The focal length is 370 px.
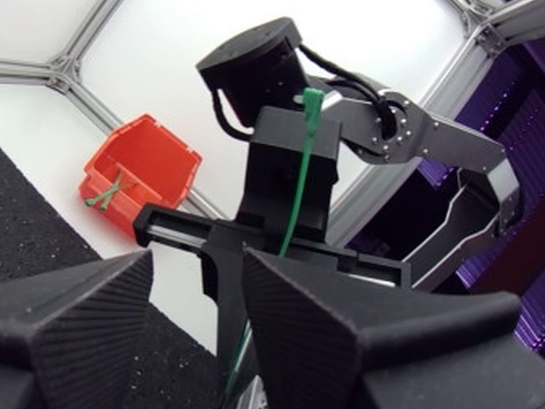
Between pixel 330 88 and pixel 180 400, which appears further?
pixel 180 400

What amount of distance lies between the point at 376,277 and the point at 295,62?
0.14 meters

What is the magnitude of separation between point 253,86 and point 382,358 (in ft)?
0.62

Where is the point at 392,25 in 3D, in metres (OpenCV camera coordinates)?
(0.277, -0.373, 0.703)

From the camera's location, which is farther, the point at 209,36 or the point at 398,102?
the point at 209,36

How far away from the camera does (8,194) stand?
0.38m

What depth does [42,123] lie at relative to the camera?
0.58 metres

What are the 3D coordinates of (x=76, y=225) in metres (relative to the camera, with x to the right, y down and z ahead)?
(-0.274, 0.036, 0.467)

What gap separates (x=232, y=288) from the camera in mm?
174

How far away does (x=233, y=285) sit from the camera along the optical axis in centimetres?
17.5

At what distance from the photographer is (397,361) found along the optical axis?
4.5 centimetres

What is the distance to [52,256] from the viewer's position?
37.2cm

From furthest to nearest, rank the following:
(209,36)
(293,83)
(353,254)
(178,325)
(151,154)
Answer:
(209,36), (151,154), (178,325), (293,83), (353,254)

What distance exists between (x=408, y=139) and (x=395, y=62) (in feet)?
1.76

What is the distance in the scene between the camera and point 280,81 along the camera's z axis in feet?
0.71

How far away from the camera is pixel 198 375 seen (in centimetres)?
41.7

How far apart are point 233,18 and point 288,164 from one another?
0.67 m

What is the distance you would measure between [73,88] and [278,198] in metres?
0.77

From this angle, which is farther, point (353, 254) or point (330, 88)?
point (330, 88)

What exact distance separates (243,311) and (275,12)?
70.8cm

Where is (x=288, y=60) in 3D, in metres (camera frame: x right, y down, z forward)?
(0.012, -0.086, 0.211)

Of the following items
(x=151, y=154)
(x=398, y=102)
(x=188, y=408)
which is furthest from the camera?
(x=151, y=154)

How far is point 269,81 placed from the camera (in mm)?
212
